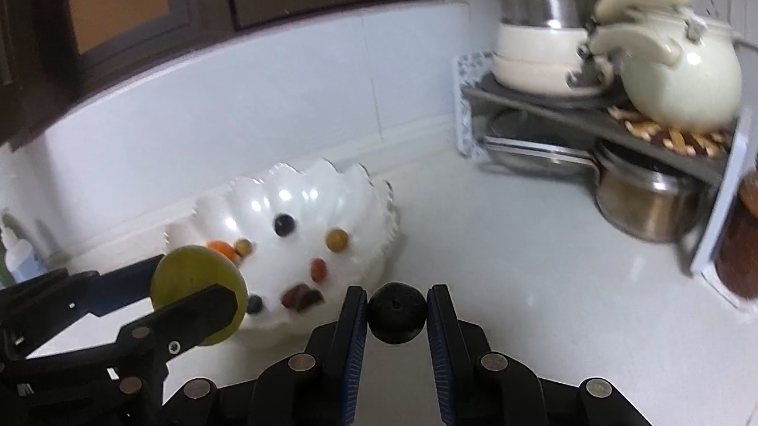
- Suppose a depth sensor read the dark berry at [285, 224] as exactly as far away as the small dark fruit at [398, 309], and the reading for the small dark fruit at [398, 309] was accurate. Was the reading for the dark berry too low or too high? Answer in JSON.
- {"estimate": "too low"}
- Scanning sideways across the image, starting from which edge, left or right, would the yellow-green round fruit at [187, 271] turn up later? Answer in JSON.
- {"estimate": "right"}
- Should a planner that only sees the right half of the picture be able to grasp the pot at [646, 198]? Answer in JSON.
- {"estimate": "yes"}
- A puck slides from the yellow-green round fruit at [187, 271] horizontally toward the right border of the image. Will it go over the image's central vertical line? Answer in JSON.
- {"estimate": "yes"}
